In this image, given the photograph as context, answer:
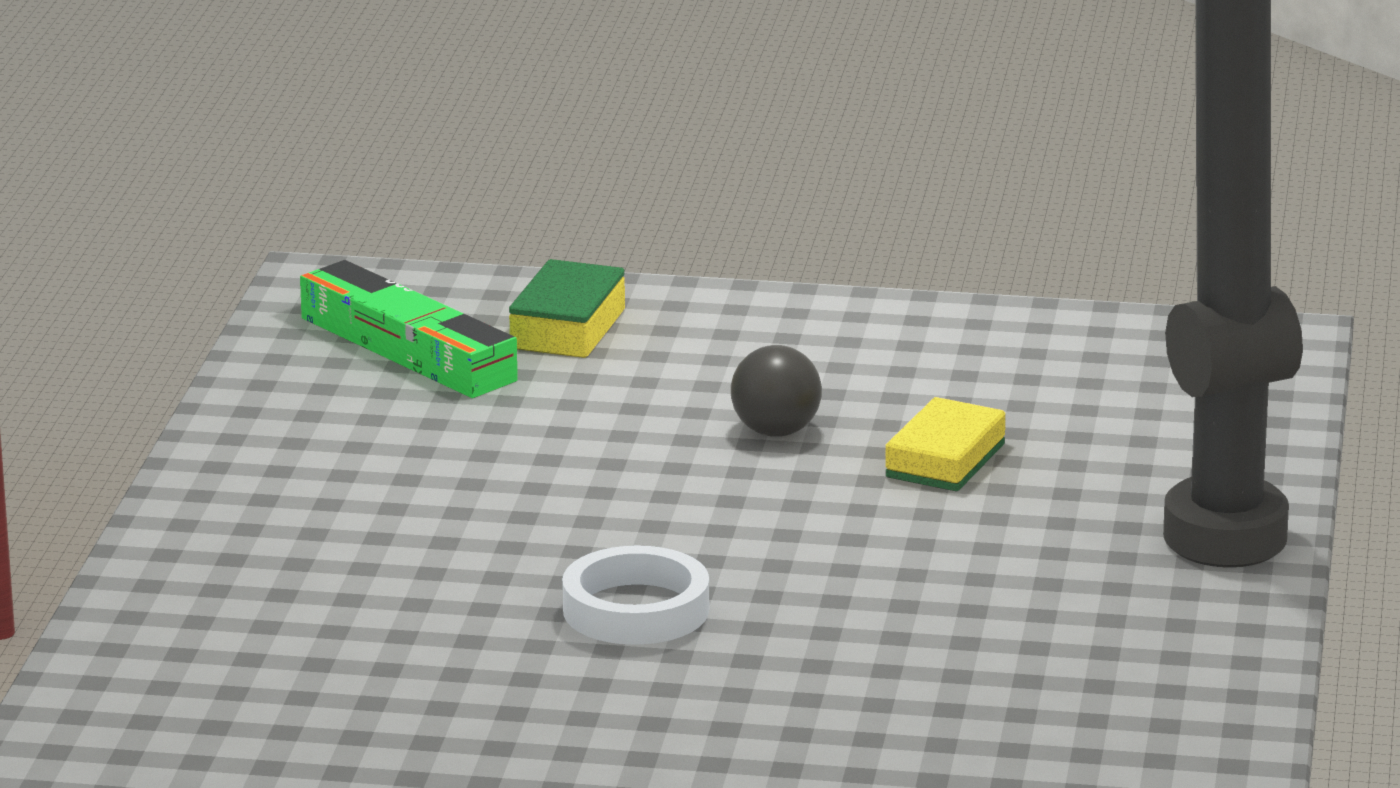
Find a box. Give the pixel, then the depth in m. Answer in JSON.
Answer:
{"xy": [409, 328], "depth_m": 3.708}

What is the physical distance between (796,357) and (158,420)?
72.84 inches

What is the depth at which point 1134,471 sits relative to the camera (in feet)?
11.680

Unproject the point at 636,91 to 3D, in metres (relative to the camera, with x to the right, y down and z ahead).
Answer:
(-0.079, -0.377, 6.178)

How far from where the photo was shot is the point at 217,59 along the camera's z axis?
20.618ft

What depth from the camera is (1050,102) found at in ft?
20.135

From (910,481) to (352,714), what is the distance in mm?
508

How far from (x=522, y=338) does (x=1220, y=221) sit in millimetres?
639

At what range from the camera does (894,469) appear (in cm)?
354.6

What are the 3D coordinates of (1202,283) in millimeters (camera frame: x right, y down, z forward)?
(342, -75, 3367)

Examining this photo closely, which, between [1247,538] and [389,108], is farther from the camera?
[389,108]

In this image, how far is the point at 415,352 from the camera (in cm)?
371.1

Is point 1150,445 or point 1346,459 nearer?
point 1150,445

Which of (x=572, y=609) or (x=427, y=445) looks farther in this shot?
(x=427, y=445)

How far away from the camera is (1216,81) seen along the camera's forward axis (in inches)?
130.13

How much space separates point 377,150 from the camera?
19.708ft

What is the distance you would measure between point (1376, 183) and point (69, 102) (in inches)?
63.51

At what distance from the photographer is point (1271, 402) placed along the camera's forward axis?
3664 mm
